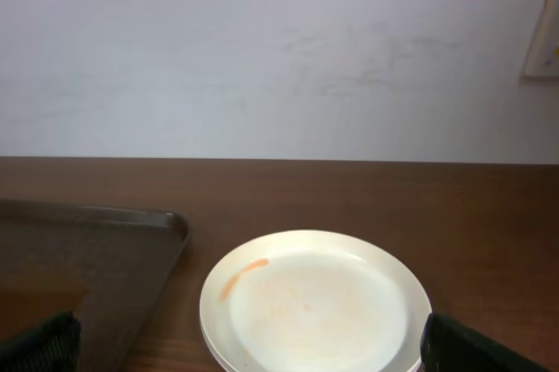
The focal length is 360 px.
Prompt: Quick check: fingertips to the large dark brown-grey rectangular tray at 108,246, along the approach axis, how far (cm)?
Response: 28.5 centimetres

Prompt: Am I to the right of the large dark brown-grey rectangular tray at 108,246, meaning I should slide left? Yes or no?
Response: yes

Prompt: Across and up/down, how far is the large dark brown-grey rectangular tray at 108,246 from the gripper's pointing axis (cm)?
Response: 16.6 centimetres to the left, 15.6 centimetres down

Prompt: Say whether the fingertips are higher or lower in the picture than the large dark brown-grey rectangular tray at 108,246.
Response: lower

